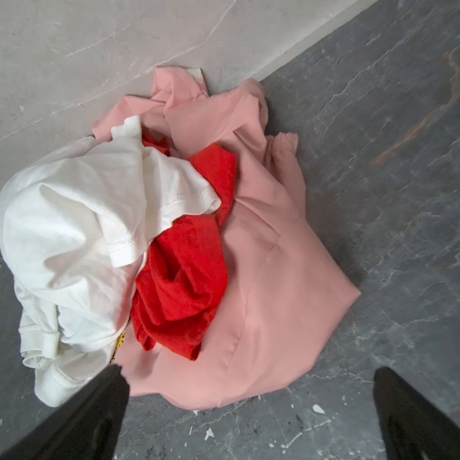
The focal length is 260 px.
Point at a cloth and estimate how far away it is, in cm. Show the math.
Pixel: (181, 274)
Opposite edges: (157, 343), (234, 155)
Apparent size = sqrt((234 - 157)**2 + (343 - 155)**2) = 203 px
True size ~ 16.2 cm
Distance = focal length * true size / apparent size = 260 * 16.2 / 203 = 20.7 cm
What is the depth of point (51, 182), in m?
0.184
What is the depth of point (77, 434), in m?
0.077
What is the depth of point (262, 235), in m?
0.209
